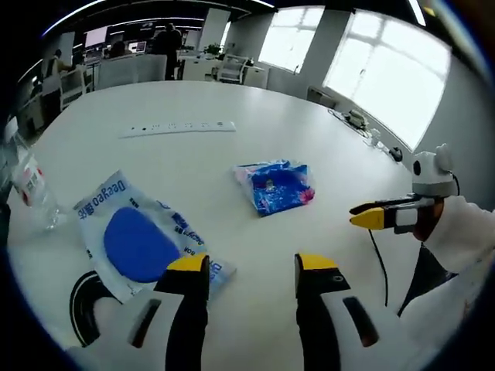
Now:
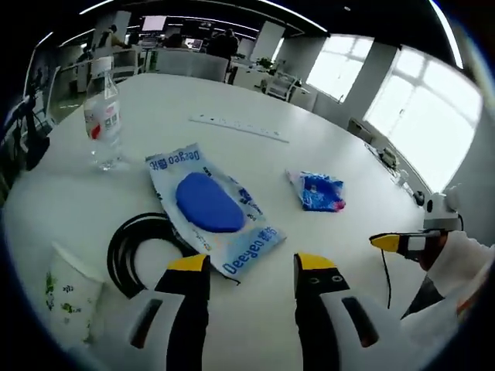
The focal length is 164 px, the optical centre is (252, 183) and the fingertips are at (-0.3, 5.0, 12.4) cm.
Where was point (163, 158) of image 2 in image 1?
[88, 202]
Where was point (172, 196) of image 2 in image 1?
[102, 248]
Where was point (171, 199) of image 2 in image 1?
[101, 252]
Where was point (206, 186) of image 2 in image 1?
[134, 223]
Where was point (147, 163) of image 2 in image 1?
[76, 212]
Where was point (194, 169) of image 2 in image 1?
[121, 204]
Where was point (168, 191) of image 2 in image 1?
[97, 242]
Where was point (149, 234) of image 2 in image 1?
[97, 293]
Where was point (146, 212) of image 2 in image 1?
[88, 271]
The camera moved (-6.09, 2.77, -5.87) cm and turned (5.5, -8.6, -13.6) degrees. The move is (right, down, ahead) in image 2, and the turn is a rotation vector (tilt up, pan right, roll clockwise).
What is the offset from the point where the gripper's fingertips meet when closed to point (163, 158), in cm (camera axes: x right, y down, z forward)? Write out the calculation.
Match in image 1: (88, 202)
Lens distortion: too large to triangulate
Estimated depth ≈ 22.1 cm
Right of the camera ≈ -13.6 cm
Down from the camera ≈ -3.8 cm
Offset = (right, down, depth) - fingertips = (-13.6, -3.8, 22.1) - (-0.3, 5.0, 12.4) = (-13.3, -8.8, 9.7) cm
If I closed now, would that point be between the fingertips? no
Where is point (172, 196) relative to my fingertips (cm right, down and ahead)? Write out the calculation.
Match in image 1: (102, 248)
Lens distortion: too large to triangulate
Estimated depth ≈ 19.0 cm
Right of the camera ≈ -10.1 cm
Down from the camera ≈ 1.6 cm
Offset = (right, down, depth) - fingertips = (-10.1, 1.6, 19.0) - (-0.3, 5.0, 12.4) = (-9.8, -3.4, 6.6) cm
If I closed now, would that point be between the fingertips? no
